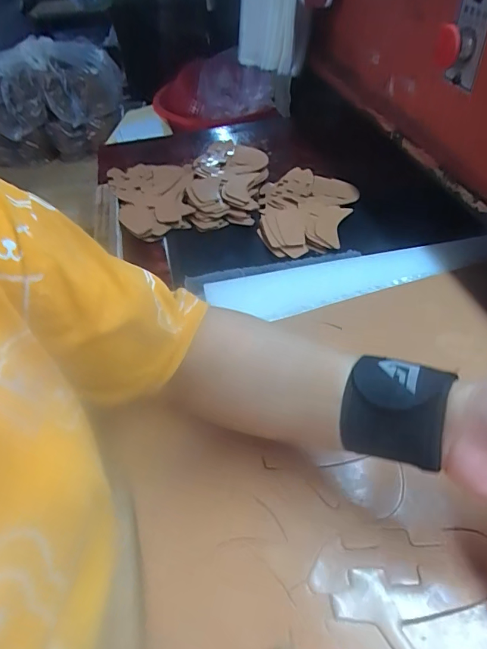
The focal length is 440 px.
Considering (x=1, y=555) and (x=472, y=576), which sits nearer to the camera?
(x=1, y=555)

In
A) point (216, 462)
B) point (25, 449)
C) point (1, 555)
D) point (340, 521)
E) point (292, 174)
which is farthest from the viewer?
point (292, 174)

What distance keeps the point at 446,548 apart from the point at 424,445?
0.10 m

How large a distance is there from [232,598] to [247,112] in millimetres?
1127

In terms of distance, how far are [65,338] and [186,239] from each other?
0.40 m

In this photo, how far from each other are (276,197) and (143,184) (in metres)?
0.23

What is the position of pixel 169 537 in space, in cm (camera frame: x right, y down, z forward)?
(-5.3, 15.1, 31.3)

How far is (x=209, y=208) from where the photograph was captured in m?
0.64

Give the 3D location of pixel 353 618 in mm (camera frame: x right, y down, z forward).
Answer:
(66, 177, 265)

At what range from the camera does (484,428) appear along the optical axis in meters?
0.21

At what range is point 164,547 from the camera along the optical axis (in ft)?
1.01

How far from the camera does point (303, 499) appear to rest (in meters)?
0.32

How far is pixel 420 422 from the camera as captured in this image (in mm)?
234

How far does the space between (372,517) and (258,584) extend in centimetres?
9.0

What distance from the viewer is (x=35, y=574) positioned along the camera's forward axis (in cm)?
20.2

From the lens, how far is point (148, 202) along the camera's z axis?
687 millimetres

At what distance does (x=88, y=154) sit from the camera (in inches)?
51.95

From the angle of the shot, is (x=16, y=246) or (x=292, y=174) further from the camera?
(x=292, y=174)

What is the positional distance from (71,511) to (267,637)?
14.3 cm

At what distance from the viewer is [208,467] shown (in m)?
0.34

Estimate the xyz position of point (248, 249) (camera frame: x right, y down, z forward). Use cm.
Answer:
(0.7, -10.2, 60.0)

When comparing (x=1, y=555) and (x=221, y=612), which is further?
(x=221, y=612)

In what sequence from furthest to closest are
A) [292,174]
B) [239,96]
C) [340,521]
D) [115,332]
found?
[239,96] → [292,174] → [340,521] → [115,332]
